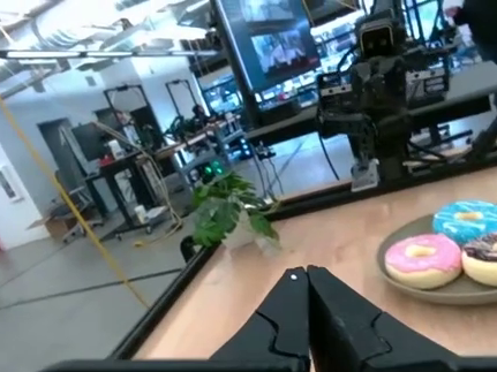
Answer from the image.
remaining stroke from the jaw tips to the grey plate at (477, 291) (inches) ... 8.3
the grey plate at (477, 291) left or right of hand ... right
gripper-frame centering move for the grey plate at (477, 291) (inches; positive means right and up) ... [7.5, -5.4]
